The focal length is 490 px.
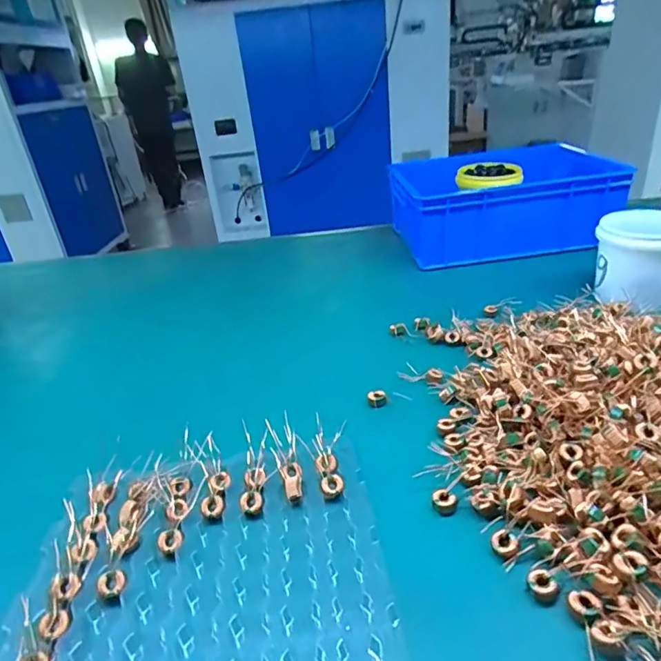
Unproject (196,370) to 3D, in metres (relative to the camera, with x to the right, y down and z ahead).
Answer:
(-0.383, 0.113, 1.392)

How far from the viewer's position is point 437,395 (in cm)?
58.9

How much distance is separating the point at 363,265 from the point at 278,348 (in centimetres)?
34.3

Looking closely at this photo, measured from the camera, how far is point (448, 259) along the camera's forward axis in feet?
3.078

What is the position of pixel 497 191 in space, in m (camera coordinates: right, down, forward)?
(0.299, -0.250, 0.876)

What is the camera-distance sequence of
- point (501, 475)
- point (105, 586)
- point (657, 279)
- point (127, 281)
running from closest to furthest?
1. point (105, 586)
2. point (501, 475)
3. point (657, 279)
4. point (127, 281)

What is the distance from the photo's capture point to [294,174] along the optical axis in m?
2.528

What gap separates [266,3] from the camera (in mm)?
1945

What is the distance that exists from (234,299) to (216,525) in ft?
2.966

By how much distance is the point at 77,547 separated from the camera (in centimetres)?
41.8

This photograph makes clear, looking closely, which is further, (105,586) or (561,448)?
(561,448)

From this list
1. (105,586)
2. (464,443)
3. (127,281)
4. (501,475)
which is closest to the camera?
(105,586)

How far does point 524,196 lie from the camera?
86.7 cm

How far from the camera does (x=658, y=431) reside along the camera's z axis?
42.6 cm

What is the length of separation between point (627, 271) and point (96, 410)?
124.8cm

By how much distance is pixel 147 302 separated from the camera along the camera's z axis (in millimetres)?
1246

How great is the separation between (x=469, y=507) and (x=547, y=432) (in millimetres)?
111

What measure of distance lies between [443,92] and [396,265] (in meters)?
1.614

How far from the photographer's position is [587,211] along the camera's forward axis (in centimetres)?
89.2

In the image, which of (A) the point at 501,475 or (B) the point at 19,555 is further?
(B) the point at 19,555

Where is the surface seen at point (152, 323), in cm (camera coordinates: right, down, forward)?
(-47.2, -1.9, 129.2)

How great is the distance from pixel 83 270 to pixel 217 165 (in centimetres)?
157.1

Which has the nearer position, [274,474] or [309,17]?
[274,474]
